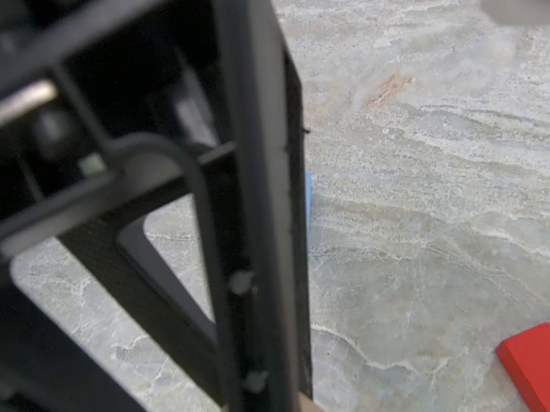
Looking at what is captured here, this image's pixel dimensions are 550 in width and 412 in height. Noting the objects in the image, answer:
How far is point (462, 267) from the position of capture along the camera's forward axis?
253 mm

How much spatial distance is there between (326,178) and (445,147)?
96 mm

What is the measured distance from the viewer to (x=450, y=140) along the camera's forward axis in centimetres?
32.0

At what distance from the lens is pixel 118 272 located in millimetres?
103

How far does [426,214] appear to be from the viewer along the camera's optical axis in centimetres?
28.1

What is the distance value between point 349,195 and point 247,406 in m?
0.246

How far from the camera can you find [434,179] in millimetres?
298

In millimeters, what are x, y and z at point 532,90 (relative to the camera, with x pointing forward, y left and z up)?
(347, -221, 92)

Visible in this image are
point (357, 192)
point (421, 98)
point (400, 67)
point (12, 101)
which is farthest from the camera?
point (400, 67)

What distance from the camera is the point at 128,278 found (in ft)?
0.339

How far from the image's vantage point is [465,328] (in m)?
0.229

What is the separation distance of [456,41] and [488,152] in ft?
0.451

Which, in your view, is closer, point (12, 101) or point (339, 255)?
point (12, 101)

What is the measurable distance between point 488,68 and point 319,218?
218mm

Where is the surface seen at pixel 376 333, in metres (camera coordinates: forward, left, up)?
(0.233, -0.059, -0.070)

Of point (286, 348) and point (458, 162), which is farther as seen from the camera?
point (458, 162)

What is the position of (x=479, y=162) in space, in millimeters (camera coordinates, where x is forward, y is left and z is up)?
(304, -154, 30)

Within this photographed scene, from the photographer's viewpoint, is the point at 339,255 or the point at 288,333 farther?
the point at 339,255

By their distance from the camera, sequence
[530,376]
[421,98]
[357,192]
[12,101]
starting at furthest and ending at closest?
[421,98] > [357,192] > [530,376] > [12,101]

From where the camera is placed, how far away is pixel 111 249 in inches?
4.06

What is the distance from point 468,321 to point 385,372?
2.31 inches

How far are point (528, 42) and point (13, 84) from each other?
45.2 cm

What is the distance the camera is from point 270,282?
0.053 meters
